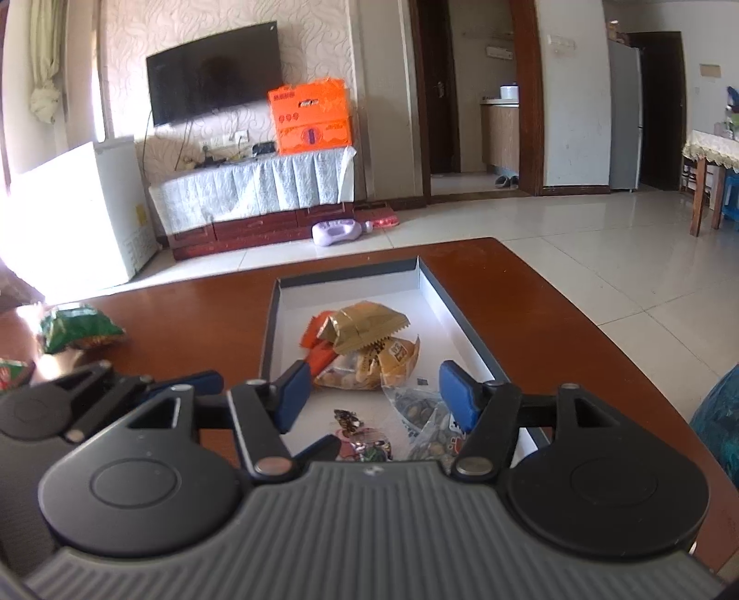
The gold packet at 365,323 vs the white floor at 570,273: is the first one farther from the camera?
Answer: no
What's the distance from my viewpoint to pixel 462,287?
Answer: approx. 0.42 meters
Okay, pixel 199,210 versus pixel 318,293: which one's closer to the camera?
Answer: pixel 318,293
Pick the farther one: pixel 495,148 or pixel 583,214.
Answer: pixel 495,148
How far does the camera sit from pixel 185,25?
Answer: approx. 1.54 meters
